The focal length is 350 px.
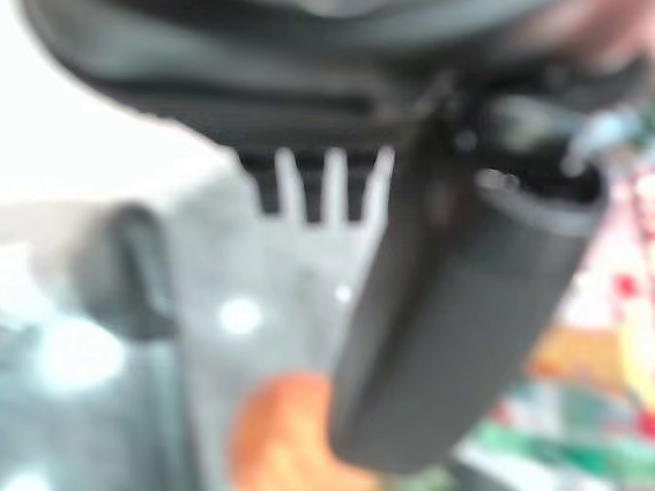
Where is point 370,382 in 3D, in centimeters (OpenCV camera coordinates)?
(0.8, 2.7, 6.8)

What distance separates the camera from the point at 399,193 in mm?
60

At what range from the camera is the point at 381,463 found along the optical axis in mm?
87

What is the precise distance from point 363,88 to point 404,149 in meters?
0.019

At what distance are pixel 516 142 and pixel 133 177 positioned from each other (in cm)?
53.4

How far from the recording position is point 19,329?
319 mm

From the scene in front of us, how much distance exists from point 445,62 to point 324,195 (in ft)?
0.360

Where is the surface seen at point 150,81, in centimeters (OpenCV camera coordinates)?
(-2.4, -2.2, 4.9)

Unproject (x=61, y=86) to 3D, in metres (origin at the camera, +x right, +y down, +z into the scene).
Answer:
(-0.333, -0.200, 0.455)

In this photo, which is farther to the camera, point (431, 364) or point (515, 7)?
point (431, 364)

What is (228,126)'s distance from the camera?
0.062 metres

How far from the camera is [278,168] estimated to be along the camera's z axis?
129 millimetres

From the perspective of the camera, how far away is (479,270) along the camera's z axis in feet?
0.152

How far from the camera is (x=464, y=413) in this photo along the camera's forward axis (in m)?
0.066

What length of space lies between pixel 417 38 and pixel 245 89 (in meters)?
0.023

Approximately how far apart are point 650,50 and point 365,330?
0.203 feet

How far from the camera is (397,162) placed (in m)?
0.064

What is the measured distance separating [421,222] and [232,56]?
0.033m

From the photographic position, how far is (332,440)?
0.093 meters

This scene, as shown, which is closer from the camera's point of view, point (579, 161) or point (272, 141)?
point (579, 161)

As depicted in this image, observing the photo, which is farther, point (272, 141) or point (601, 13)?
point (272, 141)
